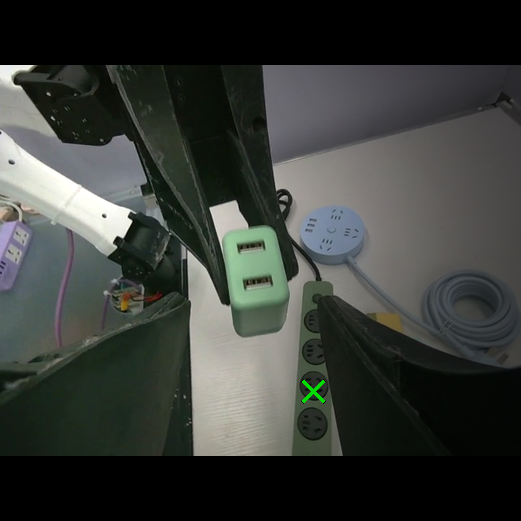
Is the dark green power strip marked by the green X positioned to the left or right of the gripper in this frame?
right
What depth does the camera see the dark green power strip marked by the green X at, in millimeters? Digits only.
408
